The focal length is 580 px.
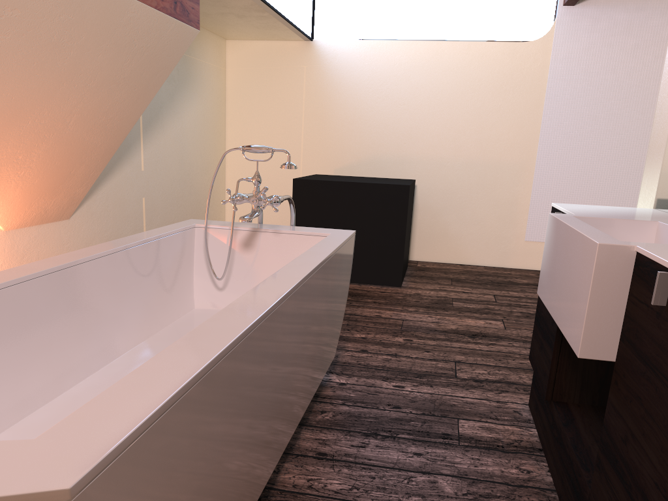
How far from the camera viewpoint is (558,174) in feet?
16.4

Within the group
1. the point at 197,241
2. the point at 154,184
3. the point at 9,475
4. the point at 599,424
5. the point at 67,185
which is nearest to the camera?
the point at 9,475

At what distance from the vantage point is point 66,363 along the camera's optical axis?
1725 millimetres

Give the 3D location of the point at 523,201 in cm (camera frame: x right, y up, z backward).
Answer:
(168, 64, -511)

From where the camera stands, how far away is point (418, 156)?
5196 mm

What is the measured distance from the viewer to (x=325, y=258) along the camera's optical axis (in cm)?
196

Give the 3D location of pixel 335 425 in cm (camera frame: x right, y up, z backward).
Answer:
(1, -57, -219)

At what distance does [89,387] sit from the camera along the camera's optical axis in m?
1.74

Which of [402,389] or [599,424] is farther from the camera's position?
[402,389]

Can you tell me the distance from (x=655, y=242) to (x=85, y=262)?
1.74 m

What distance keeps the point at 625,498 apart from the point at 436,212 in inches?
167

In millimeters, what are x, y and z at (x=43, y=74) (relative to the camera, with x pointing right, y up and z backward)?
(-1098, 751, -2184)

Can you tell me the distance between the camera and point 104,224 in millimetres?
3620

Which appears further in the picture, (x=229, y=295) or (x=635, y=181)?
(x=635, y=181)

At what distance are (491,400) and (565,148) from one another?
324cm

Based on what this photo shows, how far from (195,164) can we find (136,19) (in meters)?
2.49

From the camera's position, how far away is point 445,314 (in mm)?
3706

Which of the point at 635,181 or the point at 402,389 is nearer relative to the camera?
the point at 402,389

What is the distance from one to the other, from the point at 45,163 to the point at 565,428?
7.93ft

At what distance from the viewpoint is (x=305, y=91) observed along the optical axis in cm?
526

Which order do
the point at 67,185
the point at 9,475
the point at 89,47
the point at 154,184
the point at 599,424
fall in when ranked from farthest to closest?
the point at 154,184 > the point at 67,185 > the point at 89,47 > the point at 599,424 > the point at 9,475

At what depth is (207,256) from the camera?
2476 millimetres

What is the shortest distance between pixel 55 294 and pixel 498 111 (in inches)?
168
